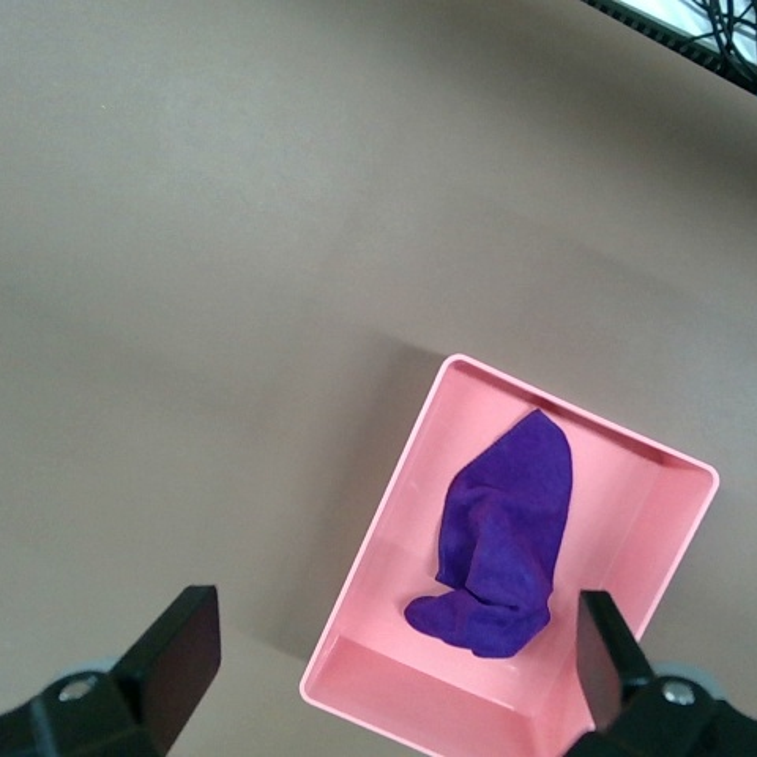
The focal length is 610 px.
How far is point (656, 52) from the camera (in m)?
0.548
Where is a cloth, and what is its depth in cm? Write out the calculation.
Pixel: (505, 536)
Endpoints: (464, 648), (548, 418)
Size in the image = √((548 - 464)² + (648 - 418)²) = 245 px
True size ≈ 21.9 cm
Depth = focal length × true size / size in the image = 610 × 21.9 / 245 = 54.5 cm
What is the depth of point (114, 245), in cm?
57.6
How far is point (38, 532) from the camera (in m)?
0.605
